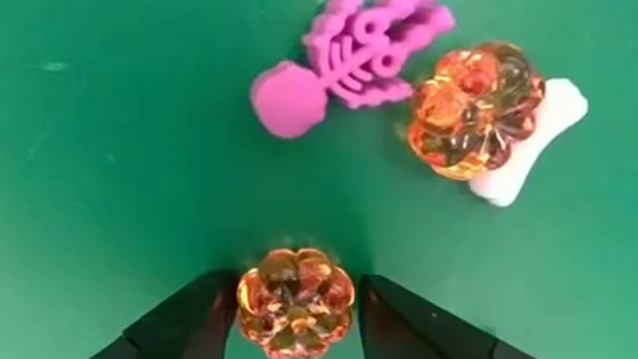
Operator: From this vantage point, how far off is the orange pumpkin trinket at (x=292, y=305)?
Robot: 9.3 centimeters
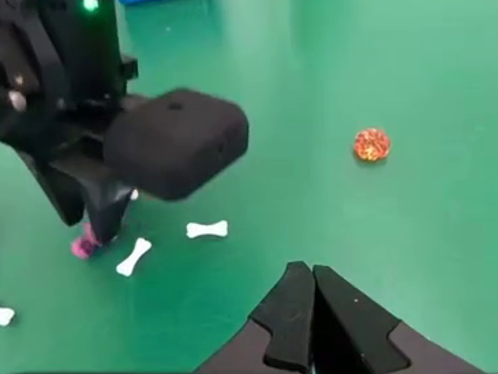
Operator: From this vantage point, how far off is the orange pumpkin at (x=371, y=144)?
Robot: 30.1 centimeters
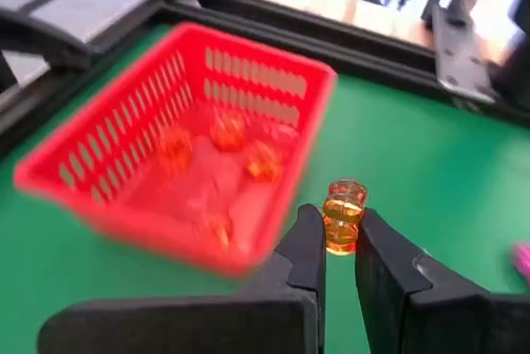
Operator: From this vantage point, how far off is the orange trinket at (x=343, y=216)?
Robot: 9.7 centimeters
